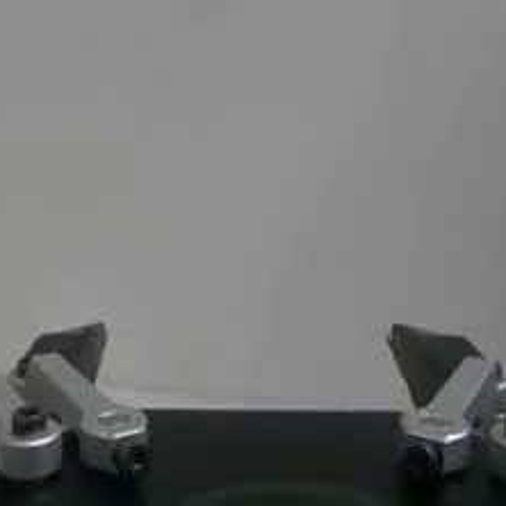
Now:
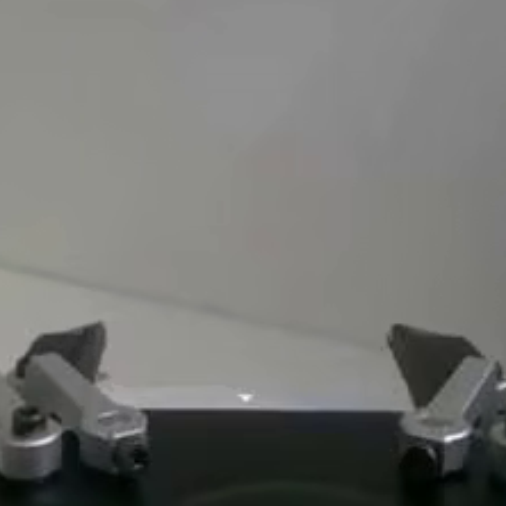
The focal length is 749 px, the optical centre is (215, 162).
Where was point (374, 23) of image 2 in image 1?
[377, 103]
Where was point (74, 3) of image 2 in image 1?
[90, 119]
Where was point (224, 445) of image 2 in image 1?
on the gripper
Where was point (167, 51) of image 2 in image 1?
[182, 153]
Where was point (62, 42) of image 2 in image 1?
[83, 156]
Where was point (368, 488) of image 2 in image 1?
on the gripper
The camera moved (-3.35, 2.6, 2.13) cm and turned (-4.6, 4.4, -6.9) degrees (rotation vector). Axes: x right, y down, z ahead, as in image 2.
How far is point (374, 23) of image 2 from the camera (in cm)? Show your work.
Match in image 1: (377, 103)
Lens distortion: small
With the camera's turn undone = (377, 103) rotated by (4.6, -4.4, 6.9) degrees = (328, 60)
Parallax in x = 328 - 374 = -46 px
Pixels from centre = 328 - 215 = 113 px
Depth = (focal length × move right - pixels from centre × move ahead) / parallax = (749 × (-3.35) - 113 × 2.13) / (-46) = (-2509.15 - 240.69) / (-46) = -2749.84 / (-46) = 59.8 cm
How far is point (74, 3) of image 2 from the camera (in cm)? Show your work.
Match in image 1: (90, 119)
Lens distortion: small
With the camera's turn undone = (90, 119) rotated by (4.6, -4.4, 6.9) degrees = (39, 39)
Parallax in y = 39 - 3 = 36 px
Pixels from centre = 39 - 162 = -123 px
Depth = (focal length × move down - pixels from centre × move ahead) / parallax = (749 × 2.6 - (-123) × 2.13) / 36 = (1947.4 - (-261.99)) / 36 = 2209.39 / 36 = 61.4 cm
